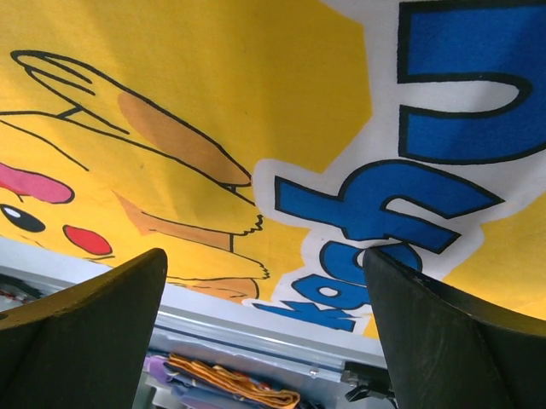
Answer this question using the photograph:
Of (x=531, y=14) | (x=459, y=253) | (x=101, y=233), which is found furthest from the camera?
(x=101, y=233)

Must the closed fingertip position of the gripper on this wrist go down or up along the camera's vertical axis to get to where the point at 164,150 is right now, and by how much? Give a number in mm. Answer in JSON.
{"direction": "up", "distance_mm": 40}

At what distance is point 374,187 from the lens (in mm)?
108

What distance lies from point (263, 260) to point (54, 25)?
126 mm

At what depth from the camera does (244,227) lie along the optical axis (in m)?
0.15

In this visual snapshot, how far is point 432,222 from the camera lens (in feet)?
0.38

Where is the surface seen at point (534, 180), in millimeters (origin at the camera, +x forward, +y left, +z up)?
(91, -72, 8)

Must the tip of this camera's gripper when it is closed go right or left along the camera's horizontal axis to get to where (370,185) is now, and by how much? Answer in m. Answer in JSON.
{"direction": "right", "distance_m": 0.035}

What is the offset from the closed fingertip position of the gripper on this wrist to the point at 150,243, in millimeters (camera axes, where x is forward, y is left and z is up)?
(41, 66, 0)

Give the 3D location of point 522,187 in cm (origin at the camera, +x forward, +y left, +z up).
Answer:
(9.4, -7.1, 0.6)

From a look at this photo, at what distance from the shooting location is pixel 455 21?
0.07m

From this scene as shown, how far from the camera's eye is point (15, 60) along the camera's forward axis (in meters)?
0.10

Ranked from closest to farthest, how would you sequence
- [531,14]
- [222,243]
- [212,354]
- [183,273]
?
1. [531,14]
2. [222,243]
3. [183,273]
4. [212,354]

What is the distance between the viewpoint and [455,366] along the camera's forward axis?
78 millimetres

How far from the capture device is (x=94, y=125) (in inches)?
4.54

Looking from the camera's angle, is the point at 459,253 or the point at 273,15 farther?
the point at 459,253

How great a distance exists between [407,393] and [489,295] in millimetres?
72

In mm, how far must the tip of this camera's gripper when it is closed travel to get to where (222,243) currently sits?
29

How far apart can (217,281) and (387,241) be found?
12.7 cm

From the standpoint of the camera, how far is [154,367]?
677 mm

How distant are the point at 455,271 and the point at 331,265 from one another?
0.05m

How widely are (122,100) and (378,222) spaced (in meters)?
0.10

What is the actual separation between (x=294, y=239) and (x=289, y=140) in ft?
0.19

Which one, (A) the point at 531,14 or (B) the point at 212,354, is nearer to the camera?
(A) the point at 531,14

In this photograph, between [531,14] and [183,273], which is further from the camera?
[183,273]

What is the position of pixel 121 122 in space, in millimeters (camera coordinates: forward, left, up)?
(110, 50, 28)

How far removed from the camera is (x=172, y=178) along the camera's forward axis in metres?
0.13
